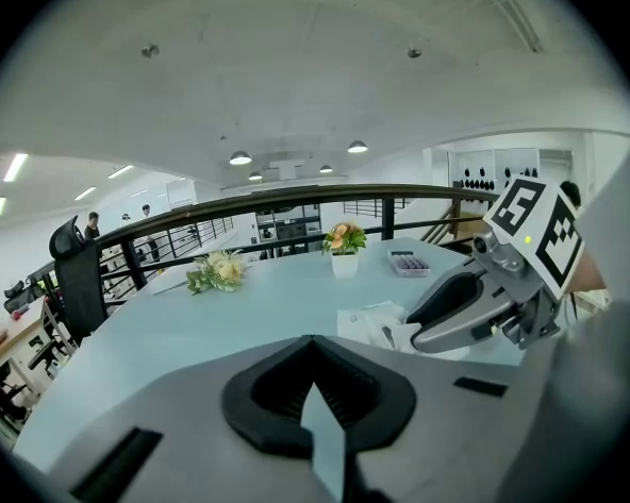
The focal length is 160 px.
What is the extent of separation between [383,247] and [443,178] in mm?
4976

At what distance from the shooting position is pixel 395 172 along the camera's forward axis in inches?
164.75

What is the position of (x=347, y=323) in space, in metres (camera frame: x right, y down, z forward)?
(0.045, 0.100, 0.210)

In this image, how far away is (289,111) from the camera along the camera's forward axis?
10.387ft

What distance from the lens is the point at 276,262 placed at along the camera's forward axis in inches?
22.49

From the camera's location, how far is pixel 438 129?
96.61 inches

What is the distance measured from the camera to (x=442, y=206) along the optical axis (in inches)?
109.79

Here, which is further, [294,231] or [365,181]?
[294,231]

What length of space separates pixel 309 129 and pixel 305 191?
473.7 centimetres

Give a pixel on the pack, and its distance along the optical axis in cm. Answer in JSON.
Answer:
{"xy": [370, 321], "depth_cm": 18.8}

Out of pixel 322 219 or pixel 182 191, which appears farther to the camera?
pixel 322 219

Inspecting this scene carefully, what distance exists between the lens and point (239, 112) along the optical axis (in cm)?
274.8

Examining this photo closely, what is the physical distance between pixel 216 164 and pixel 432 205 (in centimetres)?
617.1

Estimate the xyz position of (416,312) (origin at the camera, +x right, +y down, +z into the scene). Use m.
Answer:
(0.116, 0.069, 0.160)

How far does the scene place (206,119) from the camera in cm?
256.9

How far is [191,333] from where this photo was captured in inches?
9.37

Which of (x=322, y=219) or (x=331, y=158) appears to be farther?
(x=322, y=219)

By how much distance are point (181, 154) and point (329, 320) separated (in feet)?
15.515
